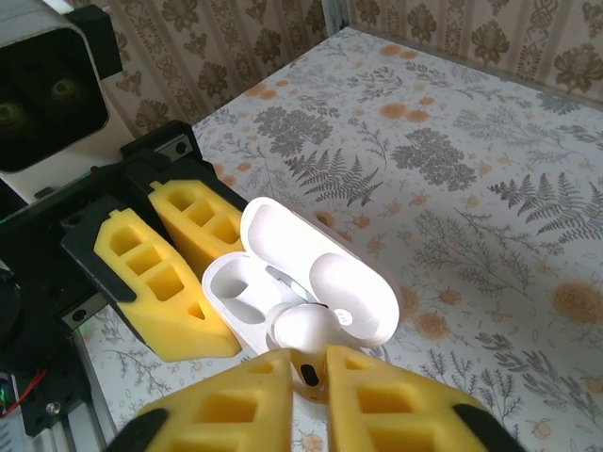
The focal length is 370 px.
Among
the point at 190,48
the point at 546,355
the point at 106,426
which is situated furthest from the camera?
the point at 190,48

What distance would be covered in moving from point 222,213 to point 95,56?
72 millimetres

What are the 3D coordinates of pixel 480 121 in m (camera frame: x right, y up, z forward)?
(0.255, 0.150, 0.528)

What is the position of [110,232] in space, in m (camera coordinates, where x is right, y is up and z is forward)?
(-0.069, -0.002, 0.130)

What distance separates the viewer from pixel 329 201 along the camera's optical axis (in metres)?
0.503

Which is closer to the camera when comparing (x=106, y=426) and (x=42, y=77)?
(x=42, y=77)

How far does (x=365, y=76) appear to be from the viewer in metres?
0.658

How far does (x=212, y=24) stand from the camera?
2.240ft

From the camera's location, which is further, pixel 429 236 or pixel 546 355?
pixel 429 236

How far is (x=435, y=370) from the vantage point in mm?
348

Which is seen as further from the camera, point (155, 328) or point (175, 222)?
point (175, 222)

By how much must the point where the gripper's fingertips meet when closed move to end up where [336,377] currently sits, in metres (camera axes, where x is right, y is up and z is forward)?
(0.005, 0.005, -0.019)

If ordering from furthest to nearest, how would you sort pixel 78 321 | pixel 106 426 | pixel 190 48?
pixel 190 48 > pixel 106 426 > pixel 78 321

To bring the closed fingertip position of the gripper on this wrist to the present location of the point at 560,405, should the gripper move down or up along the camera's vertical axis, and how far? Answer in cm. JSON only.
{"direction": "down", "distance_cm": 11.8}

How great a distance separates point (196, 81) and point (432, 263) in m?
0.575

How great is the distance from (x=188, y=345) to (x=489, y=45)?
682 mm

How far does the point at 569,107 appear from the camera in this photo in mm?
505

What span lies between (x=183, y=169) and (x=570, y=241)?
41.6cm

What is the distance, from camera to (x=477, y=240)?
41.8 centimetres

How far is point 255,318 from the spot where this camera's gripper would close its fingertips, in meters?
0.023

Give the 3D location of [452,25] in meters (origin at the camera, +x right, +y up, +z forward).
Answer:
(0.259, 0.349, 0.635)

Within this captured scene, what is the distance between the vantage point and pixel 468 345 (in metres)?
0.355

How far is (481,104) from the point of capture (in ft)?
1.795

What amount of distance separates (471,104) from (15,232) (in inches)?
22.93

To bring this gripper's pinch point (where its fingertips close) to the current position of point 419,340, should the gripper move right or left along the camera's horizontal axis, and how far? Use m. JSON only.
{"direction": "right", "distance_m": 0.115}

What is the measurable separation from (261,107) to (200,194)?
1.852 feet

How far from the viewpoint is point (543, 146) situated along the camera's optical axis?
0.476 m
